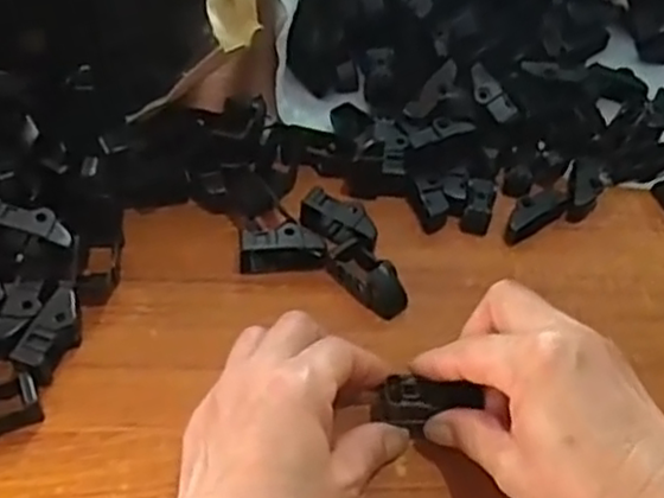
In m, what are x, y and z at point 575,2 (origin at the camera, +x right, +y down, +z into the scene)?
(0.185, -0.187, 0.612)

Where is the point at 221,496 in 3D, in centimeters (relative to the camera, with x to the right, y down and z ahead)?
(-4.5, 9.9, 32.2)

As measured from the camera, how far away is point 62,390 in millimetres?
407

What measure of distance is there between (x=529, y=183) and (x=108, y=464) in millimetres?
307

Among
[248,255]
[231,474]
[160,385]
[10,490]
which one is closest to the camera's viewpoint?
[231,474]

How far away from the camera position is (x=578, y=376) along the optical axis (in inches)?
12.72

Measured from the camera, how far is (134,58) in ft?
1.78

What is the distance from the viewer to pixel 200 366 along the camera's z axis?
425mm

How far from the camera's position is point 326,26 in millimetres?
560

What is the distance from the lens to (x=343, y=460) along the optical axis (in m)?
0.35

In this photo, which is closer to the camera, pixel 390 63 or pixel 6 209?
pixel 6 209

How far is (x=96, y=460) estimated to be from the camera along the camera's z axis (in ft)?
1.27

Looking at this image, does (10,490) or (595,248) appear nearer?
(10,490)

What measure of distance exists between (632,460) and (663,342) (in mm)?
169

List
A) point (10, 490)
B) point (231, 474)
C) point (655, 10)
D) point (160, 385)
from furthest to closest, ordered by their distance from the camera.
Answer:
point (655, 10) → point (160, 385) → point (10, 490) → point (231, 474)

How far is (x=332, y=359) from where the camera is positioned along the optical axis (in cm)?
36.5

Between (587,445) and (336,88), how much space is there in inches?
13.16

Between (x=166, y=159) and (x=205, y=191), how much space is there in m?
0.03

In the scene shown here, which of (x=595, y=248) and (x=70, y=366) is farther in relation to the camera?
(x=595, y=248)

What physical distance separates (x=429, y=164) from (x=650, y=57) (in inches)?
9.11

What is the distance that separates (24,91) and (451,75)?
270mm

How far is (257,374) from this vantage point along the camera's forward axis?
36.1cm

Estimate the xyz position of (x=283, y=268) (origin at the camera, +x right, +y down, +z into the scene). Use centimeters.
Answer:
(-2.8, 1.1, 47.1)
